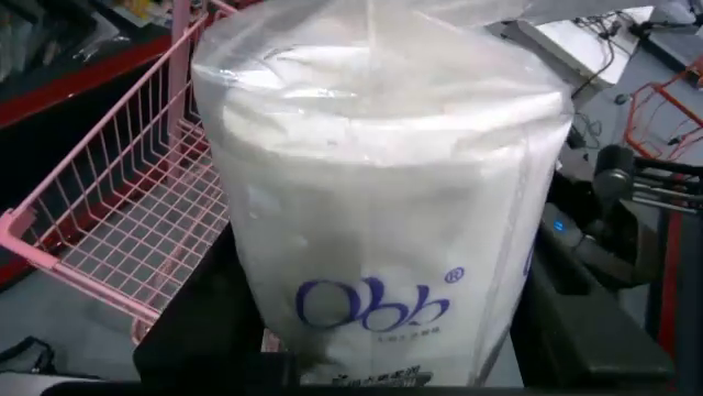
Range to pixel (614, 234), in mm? 1496 mm.
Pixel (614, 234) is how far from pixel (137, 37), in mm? I'd say 1826 mm.
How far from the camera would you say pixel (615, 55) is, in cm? Depth: 106.0 cm.
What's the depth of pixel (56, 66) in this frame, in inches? It's 28.7 in away.
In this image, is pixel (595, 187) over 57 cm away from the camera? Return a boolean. True
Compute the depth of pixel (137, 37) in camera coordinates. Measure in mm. Maybe 826 mm.
